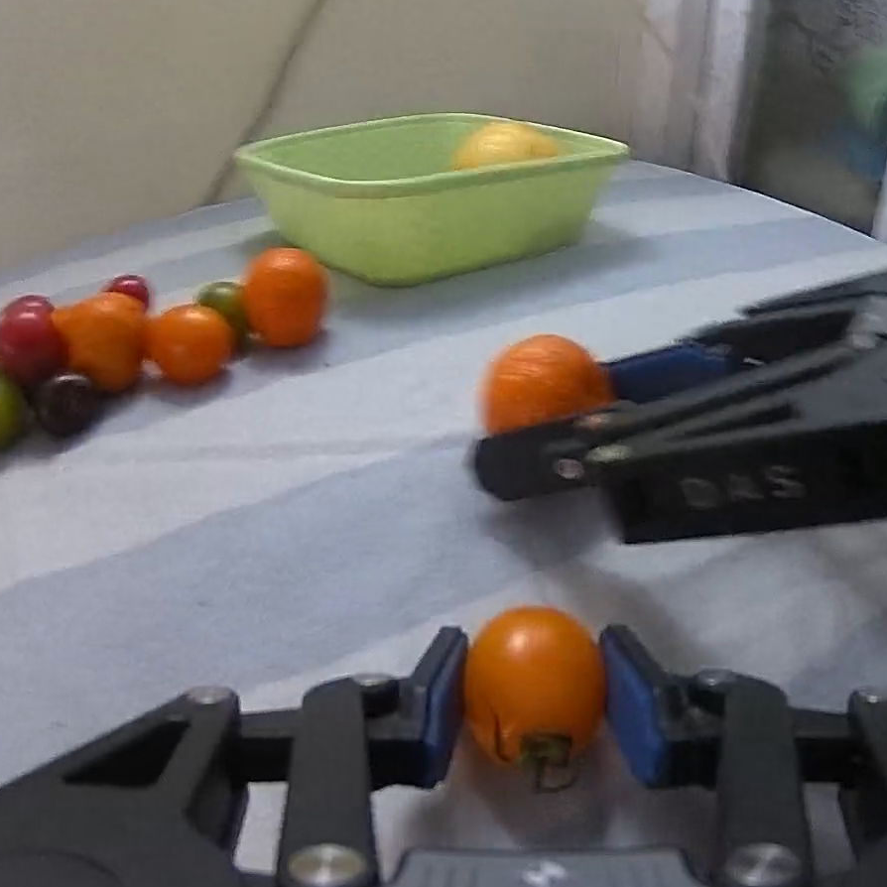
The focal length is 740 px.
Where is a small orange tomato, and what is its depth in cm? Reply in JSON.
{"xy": [533, 696], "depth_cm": 12.2}
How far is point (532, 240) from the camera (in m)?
0.35
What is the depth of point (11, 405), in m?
0.20
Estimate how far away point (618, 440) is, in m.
0.15
